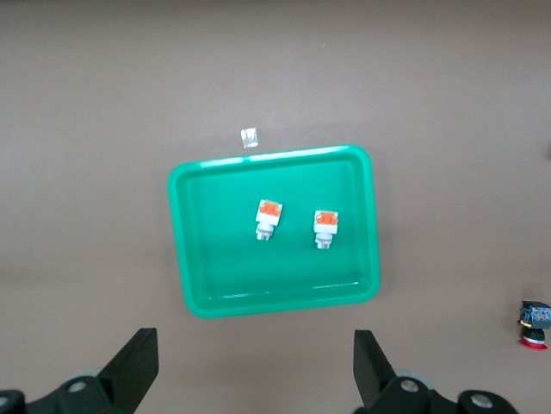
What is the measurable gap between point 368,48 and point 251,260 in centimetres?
40.8

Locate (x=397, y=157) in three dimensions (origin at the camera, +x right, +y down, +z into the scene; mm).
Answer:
(204, -91, 571)

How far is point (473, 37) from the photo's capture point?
539 mm

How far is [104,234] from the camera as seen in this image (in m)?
0.597

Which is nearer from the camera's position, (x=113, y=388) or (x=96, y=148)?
(x=113, y=388)

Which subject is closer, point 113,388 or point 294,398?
point 113,388

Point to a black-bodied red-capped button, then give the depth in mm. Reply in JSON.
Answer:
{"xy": [534, 317], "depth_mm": 573}

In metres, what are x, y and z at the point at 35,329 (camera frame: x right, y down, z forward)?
(-0.458, 0.223, 0.624)

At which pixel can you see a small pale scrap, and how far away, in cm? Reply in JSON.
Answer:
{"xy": [250, 138], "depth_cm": 57.2}

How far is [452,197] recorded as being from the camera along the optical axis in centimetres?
58.0

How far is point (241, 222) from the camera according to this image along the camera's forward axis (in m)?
0.592

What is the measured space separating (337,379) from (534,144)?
1.790ft

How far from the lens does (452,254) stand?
0.596 metres

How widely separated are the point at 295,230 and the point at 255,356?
25.5 cm

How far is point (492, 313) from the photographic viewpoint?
0.608 meters

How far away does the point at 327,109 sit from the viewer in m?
0.559

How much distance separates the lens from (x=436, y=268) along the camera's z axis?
0.601 metres

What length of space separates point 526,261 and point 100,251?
0.771 metres
